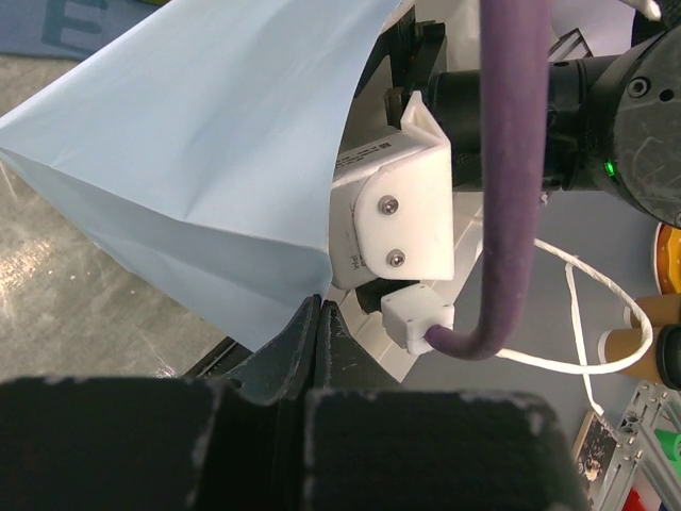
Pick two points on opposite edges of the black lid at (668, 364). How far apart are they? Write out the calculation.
Physical size ≈ 8.2 cm
Edges: (668, 325), (668, 386)
Apparent size = 386 − 325 = 61 px
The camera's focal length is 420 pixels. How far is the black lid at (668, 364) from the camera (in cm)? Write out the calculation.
Distance from the camera = focal length × physical size ÷ apparent size = 420 × 8.2 ÷ 61 = 56.5 cm
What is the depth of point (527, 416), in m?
0.032
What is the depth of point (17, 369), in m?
0.302
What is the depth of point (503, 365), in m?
0.527
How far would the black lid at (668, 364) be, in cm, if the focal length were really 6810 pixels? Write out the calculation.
Distance from the camera = focal length × physical size ÷ apparent size = 6810 × 8.2 ÷ 61 = 915.4 cm
